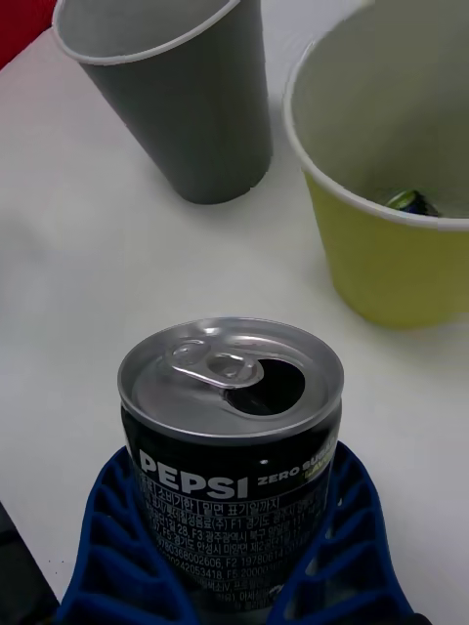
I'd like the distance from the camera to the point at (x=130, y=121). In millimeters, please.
402 millimeters

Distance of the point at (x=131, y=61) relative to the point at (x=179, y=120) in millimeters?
74 millimeters

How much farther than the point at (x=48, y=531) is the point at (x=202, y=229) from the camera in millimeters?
112 millimeters

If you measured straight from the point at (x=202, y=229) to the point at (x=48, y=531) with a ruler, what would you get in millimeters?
392 millimeters

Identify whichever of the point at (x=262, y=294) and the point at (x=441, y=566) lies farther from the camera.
the point at (x=262, y=294)

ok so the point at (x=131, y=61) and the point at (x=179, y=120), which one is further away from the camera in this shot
the point at (x=179, y=120)

